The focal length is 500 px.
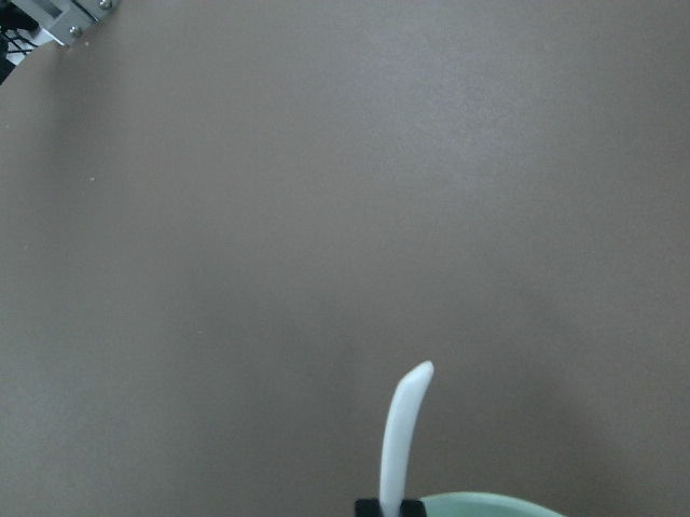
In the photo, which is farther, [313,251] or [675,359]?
[313,251]

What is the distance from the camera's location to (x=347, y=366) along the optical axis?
0.26m

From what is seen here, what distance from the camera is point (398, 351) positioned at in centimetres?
24.9

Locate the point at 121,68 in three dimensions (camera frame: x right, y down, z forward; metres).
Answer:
(-0.172, -0.144, 0.380)

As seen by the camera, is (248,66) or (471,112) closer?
(471,112)

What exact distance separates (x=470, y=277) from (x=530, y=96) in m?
0.10

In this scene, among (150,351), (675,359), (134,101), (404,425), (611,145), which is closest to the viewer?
(404,425)

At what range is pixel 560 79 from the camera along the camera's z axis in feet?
0.85

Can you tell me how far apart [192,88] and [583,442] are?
0.32 metres

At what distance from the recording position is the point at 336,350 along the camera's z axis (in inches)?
10.25

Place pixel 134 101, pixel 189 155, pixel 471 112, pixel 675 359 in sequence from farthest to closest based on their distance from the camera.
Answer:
pixel 134 101
pixel 189 155
pixel 471 112
pixel 675 359

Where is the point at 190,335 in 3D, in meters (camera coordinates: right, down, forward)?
(-0.092, 0.046, 0.294)

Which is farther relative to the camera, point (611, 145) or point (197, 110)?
point (197, 110)

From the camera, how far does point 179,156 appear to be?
33.5cm

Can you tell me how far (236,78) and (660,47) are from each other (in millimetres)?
248

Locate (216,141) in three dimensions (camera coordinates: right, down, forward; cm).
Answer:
(-8.6, -7.6, 32.8)

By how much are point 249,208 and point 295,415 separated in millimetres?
125

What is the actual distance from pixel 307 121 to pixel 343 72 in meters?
0.04

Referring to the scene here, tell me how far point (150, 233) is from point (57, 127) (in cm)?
14.3

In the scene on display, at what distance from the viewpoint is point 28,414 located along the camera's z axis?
1.049 feet

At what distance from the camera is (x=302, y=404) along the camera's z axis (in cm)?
25.9

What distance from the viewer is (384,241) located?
26.8 cm

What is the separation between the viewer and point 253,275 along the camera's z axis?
29.0cm
